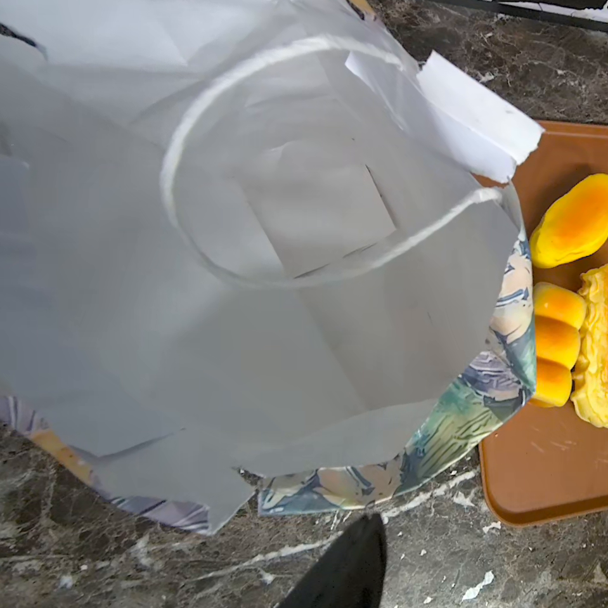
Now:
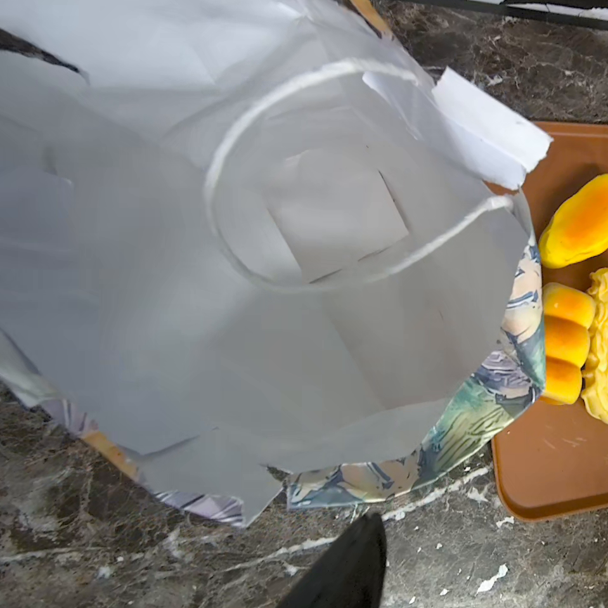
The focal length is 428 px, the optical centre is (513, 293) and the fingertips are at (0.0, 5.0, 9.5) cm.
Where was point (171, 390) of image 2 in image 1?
[134, 388]
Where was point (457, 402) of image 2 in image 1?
[443, 404]
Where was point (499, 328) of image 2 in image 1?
[488, 327]
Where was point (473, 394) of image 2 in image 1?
[461, 396]
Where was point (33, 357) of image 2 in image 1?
out of view
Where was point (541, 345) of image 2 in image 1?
[531, 346]
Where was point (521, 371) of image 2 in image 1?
[511, 373]
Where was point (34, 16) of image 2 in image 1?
out of view
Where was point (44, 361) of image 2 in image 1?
out of view
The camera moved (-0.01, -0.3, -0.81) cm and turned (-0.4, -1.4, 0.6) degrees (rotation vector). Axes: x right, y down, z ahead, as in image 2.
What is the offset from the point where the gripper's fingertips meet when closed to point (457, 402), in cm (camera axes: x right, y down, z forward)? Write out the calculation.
Match in image 1: (443, 404)
Lens distortion: small
Without the rotation = (443, 404) rotated by (0.4, 1.4, -0.6) degrees = (455, 401)
Disparity in x = 455 - 457 = -2 px, too small to triangulate
Depth: about 18.1 cm
Right of the camera: about -2.4 cm
Down from the camera: about 4.3 cm
Offset = (right, down, depth) - fingertips = (-2.4, 4.3, 18.1) - (0.0, 5.0, 9.5) = (-2.4, -0.7, 8.6) cm
Would the fingertips close on that exact spot? no
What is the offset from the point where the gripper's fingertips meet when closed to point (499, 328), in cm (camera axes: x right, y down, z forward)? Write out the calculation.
Match in image 1: (488, 327)
Lens distortion: small
Without the rotation = (488, 327) rotated by (0.4, 1.4, -0.6) degrees = (499, 324)
Disparity in y = 324 - 328 = -4 px, too small to triangulate
Depth: about 17.5 cm
Right of the camera = (x - centre x) * depth / focal length = (499 - 513) * 17.5 / 428 = -0.6 cm
Down from the camera = (y - centre y) * depth / focal length = (328 - 293) * 17.5 / 428 = 1.4 cm
Offset = (right, down, depth) - fingertips = (-0.6, 1.4, 17.5) - (0.0, 5.0, 9.5) = (-0.6, -3.6, 8.0) cm
Would the fingertips close on that exact spot? no
